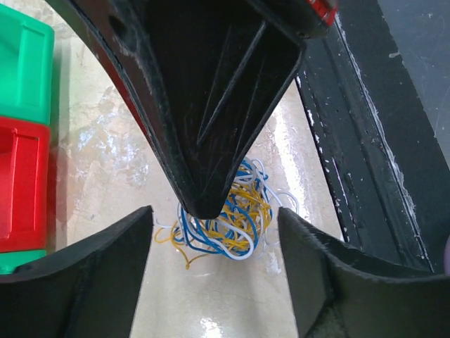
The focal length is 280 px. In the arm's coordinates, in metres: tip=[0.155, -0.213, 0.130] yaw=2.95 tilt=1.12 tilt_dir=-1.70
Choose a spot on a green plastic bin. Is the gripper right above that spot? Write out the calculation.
Green plastic bin: pixel (27, 39)
Where the gripper would land: (214, 216)
Gap right in the picture ≈ -0.211 m
Gap up in the picture ≈ 0.192 m
Picture right, in the arm's axes = (cos(yaw), sin(yaw)) = (cos(2.95), sin(2.95)) = (-0.982, 0.190)
Picture up, in the arm's axes = (-sin(yaw), cos(yaw)) = (-0.190, -0.982)
Move = gap right × picture right + gap up × picture up = -0.211 × (-0.982, 0.190) + 0.192 × (-0.190, -0.982) = (0.171, -0.229) m
Goal = tip + move = (0.155, -0.213) + (0.171, -0.229) = (0.326, -0.442) m
Length of the move = √(0.171² + (-0.229)²) = 0.286 m
Lined up (within 0.02 m)? 0.286 ≥ 0.02, so no
